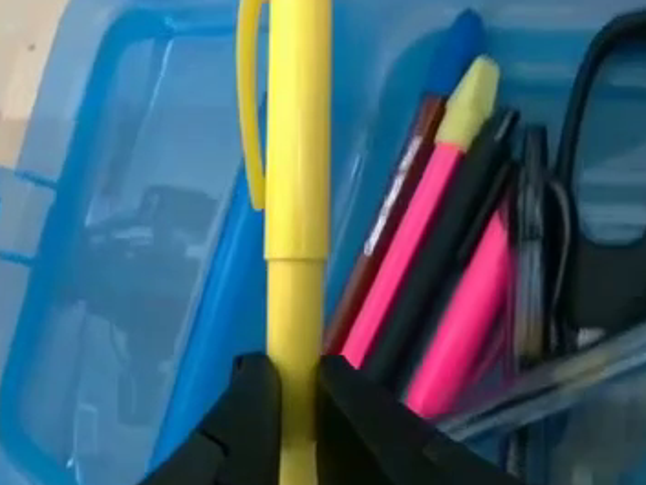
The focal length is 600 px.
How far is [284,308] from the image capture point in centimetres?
10.4

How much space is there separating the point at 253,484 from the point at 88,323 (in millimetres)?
194

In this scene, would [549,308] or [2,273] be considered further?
[2,273]

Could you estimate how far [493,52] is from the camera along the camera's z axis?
176 mm

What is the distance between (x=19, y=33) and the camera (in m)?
0.293

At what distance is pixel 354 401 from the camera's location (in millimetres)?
83

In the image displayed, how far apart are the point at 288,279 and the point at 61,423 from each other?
0.574 ft

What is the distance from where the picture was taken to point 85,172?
0.814 ft

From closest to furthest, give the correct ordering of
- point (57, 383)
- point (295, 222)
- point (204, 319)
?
point (295, 222) → point (204, 319) → point (57, 383)

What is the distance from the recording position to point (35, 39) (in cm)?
28.5

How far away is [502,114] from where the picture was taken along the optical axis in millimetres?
162

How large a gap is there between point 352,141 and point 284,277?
0.306 feet

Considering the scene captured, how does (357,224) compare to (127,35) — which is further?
(127,35)

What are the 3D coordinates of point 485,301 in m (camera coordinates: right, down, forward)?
(0.040, 0.015, 0.154)

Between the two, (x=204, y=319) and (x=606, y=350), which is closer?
(x=606, y=350)

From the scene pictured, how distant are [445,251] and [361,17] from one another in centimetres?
8.5

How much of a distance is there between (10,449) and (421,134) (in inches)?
8.03

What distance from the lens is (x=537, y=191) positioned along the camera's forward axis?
6.07 inches

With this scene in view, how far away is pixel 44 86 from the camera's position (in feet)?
0.841

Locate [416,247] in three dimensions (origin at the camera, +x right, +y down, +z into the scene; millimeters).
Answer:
(24, 2, 160)

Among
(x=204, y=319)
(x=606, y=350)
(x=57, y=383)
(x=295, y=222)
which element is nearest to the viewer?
(x=295, y=222)

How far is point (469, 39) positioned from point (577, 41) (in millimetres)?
26

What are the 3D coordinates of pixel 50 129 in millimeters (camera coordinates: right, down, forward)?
(-119, -50, 250)
